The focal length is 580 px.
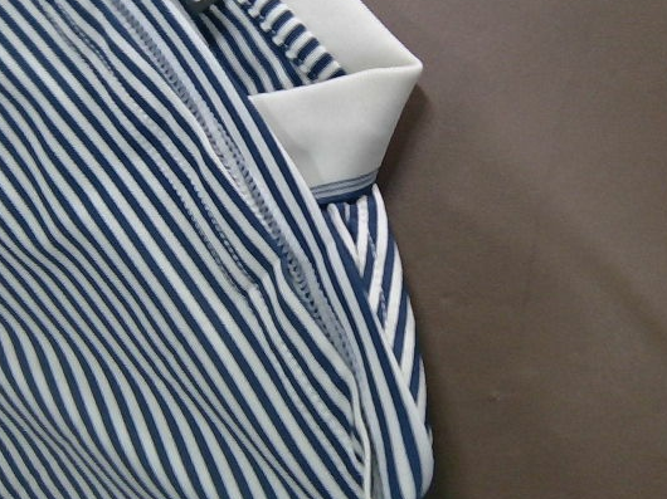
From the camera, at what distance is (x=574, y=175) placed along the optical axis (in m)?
0.19

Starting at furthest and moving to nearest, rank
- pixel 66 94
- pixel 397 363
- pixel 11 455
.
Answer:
1. pixel 11 455
2. pixel 66 94
3. pixel 397 363

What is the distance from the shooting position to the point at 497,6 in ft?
0.63

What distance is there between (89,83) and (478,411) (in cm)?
17.4

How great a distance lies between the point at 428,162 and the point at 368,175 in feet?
0.07

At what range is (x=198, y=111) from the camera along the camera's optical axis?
0.636 ft

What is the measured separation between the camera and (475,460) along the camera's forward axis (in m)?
0.20

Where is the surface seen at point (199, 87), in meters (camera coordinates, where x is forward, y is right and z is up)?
(0.193, -0.045, 0.054)

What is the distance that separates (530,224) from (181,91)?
12.5 cm

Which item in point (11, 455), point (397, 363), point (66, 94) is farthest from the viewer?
point (11, 455)

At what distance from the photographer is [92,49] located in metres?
0.20

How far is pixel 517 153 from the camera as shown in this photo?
0.19m

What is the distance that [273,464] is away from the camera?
0.19m

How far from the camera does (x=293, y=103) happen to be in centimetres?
18.9

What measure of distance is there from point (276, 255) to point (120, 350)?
0.228ft

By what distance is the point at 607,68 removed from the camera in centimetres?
18.7

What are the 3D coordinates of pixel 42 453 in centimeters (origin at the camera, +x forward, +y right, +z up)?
(22.0, -10.8, -7.6)

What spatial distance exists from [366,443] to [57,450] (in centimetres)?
11.8

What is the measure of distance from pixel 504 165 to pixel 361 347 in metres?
0.08

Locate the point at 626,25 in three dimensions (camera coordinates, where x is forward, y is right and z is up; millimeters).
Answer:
(185, 95, 73)

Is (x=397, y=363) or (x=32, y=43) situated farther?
(x=32, y=43)

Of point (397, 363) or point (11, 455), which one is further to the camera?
point (11, 455)
